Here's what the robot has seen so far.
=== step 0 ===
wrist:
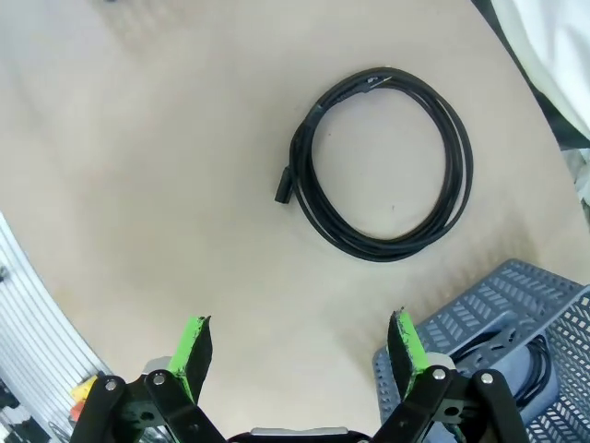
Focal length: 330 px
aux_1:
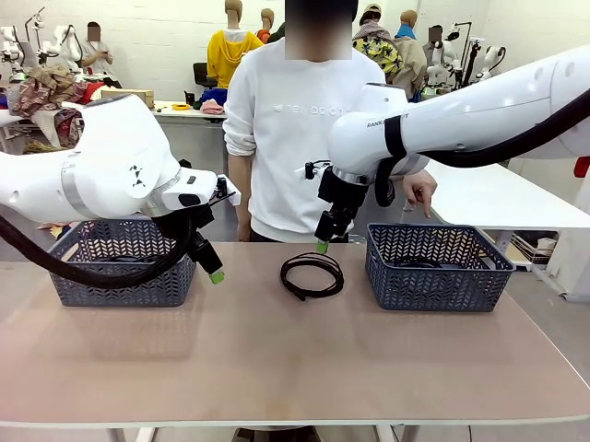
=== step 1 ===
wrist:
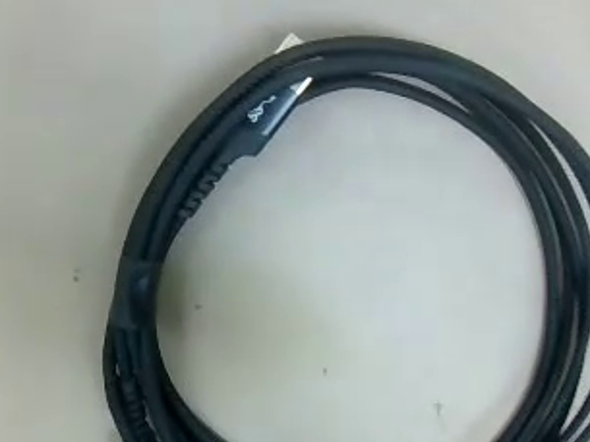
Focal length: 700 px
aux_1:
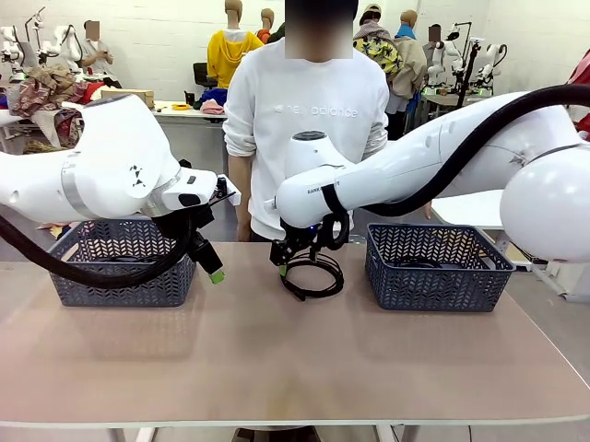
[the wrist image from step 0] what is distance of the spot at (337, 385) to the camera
approx. 34.3 centimetres
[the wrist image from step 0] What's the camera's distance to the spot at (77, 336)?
approx. 51.7 centimetres
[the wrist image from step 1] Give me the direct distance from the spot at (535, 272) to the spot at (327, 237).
approx. 7.4 centimetres
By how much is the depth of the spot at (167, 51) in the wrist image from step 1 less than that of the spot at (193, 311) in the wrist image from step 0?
14.1 centimetres
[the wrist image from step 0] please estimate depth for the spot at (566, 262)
approx. 30.1 centimetres
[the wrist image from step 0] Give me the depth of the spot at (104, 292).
approx. 33.6 centimetres
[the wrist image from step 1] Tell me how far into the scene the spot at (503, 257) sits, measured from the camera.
approx. 22.4 centimetres
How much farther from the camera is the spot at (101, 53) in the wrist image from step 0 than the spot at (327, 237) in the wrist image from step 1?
7.2 centimetres
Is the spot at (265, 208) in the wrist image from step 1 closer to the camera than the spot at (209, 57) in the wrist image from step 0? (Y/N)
Y
